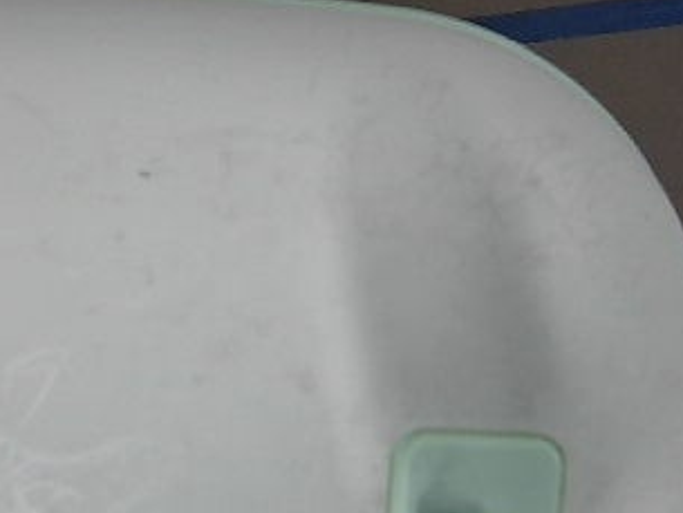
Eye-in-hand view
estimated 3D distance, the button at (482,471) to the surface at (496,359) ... 17 mm
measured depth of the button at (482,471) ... 154 mm
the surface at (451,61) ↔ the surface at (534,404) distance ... 52 mm
